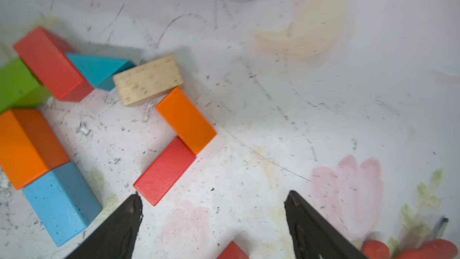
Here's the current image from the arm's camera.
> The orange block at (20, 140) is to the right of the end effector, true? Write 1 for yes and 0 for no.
0
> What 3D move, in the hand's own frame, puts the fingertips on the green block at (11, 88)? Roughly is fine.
17 centimeters to the left / 3 centimeters up / 8 centimeters forward
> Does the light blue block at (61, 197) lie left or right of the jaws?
left
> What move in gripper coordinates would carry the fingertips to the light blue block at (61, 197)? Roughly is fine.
13 centimeters to the left / 5 centimeters down / 4 centimeters forward
